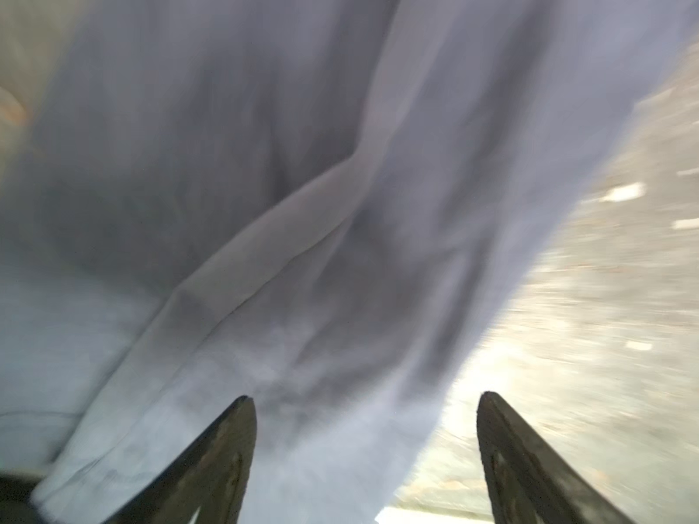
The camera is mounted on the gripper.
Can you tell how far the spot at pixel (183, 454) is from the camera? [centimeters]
7.3 centimetres.

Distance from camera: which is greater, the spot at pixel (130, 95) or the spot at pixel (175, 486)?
The spot at pixel (130, 95).

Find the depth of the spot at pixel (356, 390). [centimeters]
15.4 centimetres.

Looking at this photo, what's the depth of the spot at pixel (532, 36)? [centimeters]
12.4 centimetres.

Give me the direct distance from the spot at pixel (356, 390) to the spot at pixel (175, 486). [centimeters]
10.0 centimetres.

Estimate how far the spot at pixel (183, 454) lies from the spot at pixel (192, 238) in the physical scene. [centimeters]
8.0 centimetres.

